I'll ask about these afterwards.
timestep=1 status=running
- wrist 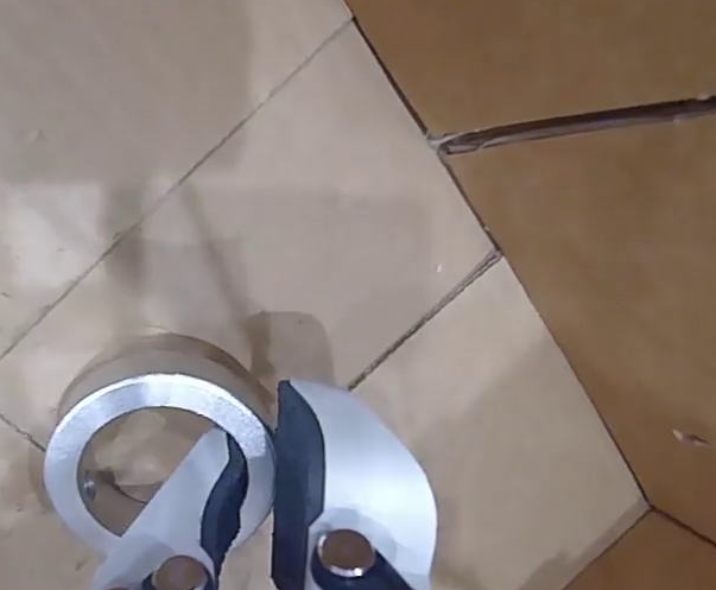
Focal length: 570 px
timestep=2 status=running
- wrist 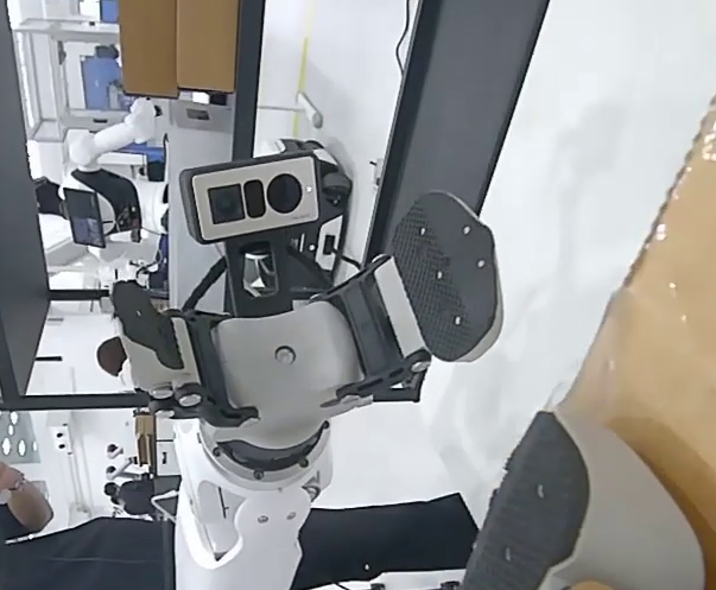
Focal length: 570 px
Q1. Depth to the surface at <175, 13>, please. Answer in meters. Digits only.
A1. 0.596

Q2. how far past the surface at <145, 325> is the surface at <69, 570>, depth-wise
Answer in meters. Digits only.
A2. 0.516

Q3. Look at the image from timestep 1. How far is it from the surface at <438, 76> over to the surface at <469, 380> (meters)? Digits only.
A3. 0.079

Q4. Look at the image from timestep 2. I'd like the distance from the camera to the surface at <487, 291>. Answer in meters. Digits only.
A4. 0.189

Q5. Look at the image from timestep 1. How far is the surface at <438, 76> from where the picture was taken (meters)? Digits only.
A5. 0.120

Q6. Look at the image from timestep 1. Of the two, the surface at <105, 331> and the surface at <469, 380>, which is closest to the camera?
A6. surface at <105, 331>

